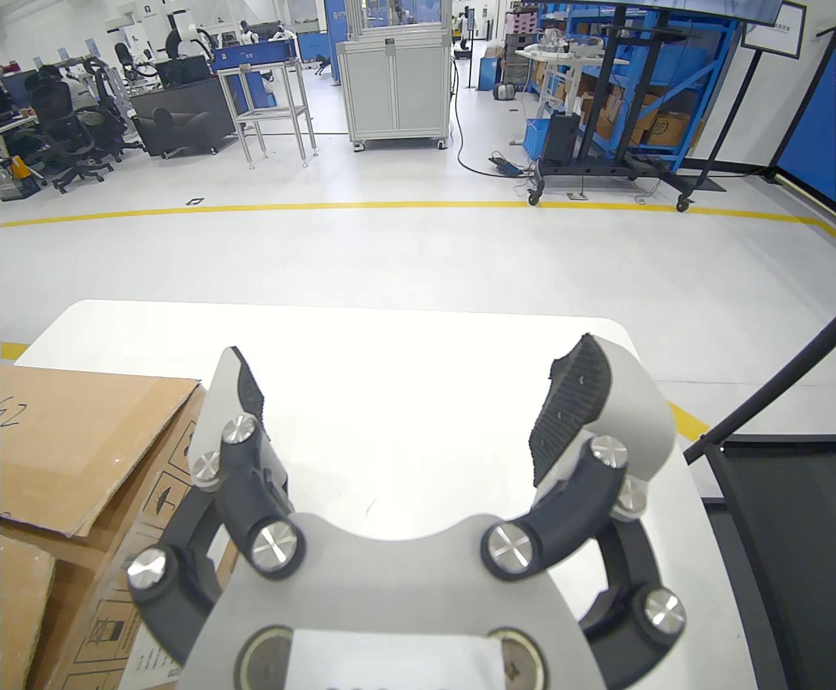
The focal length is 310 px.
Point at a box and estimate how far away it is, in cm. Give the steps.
Position in the image: (669, 128)
Edge pixels: (660, 145), (673, 112)
Apparent size = √((673 - 660)² + (145 - 112)²) = 35 px
Actual size ≈ 25.1 cm
Distance = focal length · actual size / apparent size = 310 · 25.1 / 35 = 222.3 cm
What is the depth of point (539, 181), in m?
1.96
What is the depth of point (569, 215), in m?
1.93
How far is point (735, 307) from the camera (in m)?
1.32
